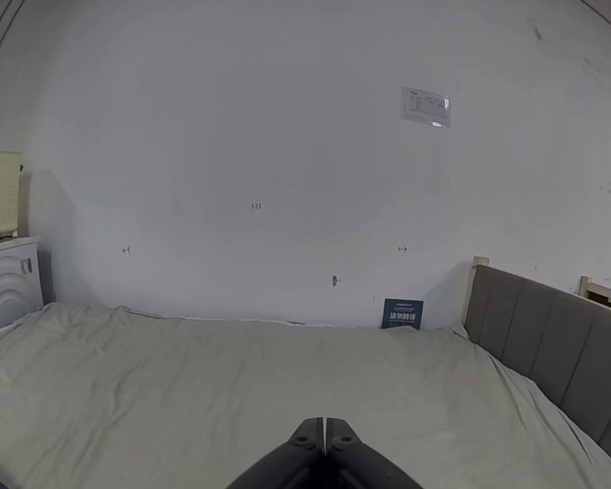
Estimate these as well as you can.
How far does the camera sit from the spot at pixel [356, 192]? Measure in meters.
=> Approximately 1.128 meters
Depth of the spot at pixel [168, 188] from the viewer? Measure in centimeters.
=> Approximately 116.2 centimeters
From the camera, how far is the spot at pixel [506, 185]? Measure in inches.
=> Approximately 42.8 inches
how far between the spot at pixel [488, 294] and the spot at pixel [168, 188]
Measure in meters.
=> Approximately 1.386 meters
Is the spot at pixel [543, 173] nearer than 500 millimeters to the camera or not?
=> No
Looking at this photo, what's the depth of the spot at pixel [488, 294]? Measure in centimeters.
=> Approximately 89.4 centimeters
